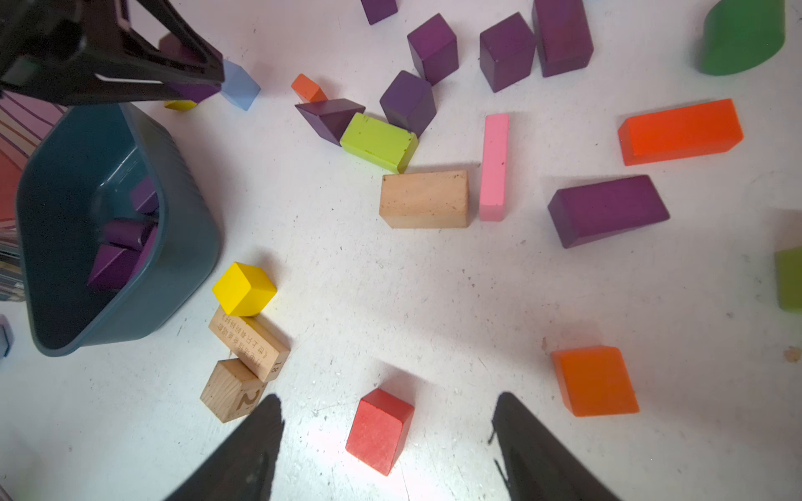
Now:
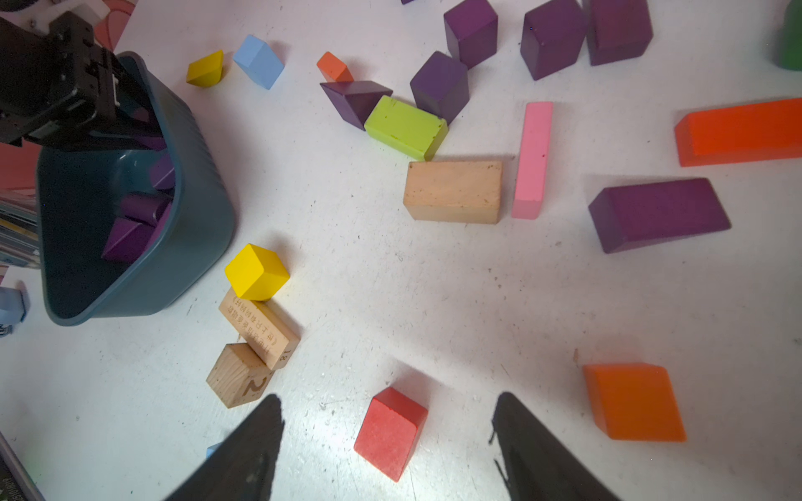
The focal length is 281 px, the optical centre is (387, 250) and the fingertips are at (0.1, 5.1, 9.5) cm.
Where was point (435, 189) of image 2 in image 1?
[408, 200]
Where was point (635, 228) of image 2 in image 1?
[588, 224]
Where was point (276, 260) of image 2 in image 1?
[263, 275]
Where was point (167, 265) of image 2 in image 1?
[155, 288]
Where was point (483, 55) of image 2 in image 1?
[445, 72]
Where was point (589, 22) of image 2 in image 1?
[538, 39]
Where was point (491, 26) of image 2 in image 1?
[451, 46]
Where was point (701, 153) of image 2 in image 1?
[641, 153]
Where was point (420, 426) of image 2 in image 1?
[407, 422]
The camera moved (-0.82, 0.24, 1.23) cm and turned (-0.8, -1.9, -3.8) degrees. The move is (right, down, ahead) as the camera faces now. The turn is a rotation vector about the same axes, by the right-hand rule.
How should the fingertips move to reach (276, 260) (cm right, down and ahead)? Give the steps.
Match in image 1: (263, 275)
Lens distortion: small
Without the rotation = (263, 275) rotated by (0.8, 1.9, 3.8) degrees = (273, 263)
Shift in x = 273 - 276 = -3 px, too small to triangulate
Depth ≈ 24.2 cm
Right of the camera = (x - centre x) * depth / focal length = (276 - 387) * 24.2 / 281 = -9.6 cm
Down from the camera = (y - centre y) * depth / focal length = (260 - 250) * 24.2 / 281 = 0.9 cm
From the fingertips = (right, down, depth) - fingertips = (-9.6, 0.9, 24.2) - (0.1, 5.1, 9.5) = (-9.7, -4.2, 14.7) cm
Would the fingertips close on that exact spot? no
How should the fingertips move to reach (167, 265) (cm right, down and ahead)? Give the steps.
Match in image 1: (155, 288)
Lens distortion: small
Without the rotation = (155, 288) rotated by (0.8, 1.9, 3.8) degrees = (169, 268)
Shift in y = 268 - 265 = 3 px, too small to triangulate
Depth ≈ 22.9 cm
Right of the camera = (x - centre x) * depth / focal length = (167 - 387) * 22.9 / 281 = -17.9 cm
Down from the camera = (y - centre y) * depth / focal length = (265 - 250) * 22.9 / 281 = 1.2 cm
From the fingertips = (right, down, depth) - fingertips = (-17.9, 1.2, 22.9) - (0.1, 5.1, 9.5) = (-18.0, -3.9, 13.4) cm
Would the fingertips close on that exact spot? no
